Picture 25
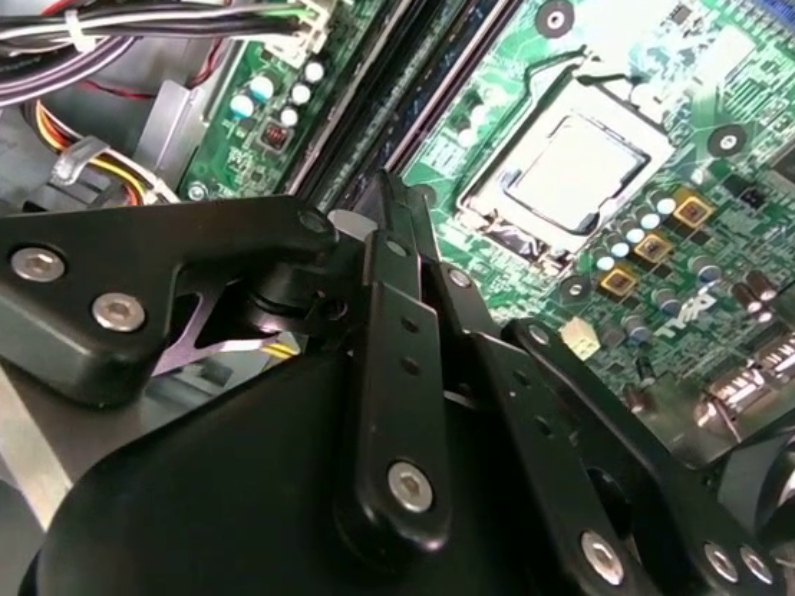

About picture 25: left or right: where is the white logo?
right
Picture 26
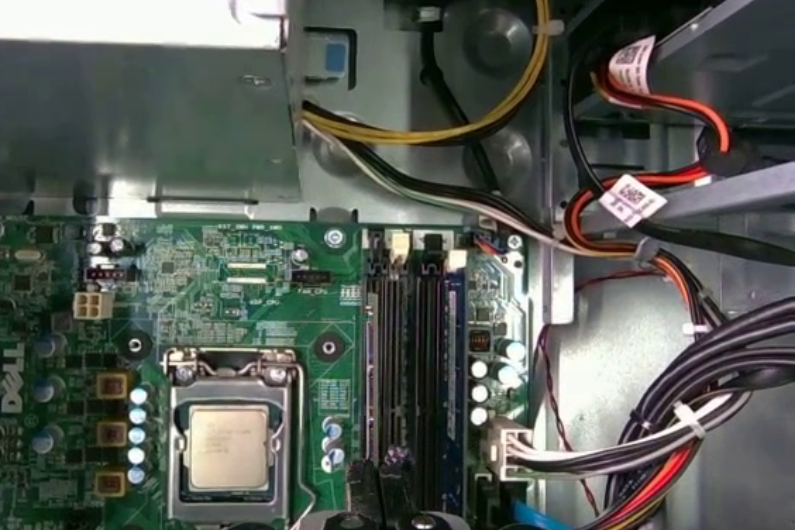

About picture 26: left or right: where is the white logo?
left
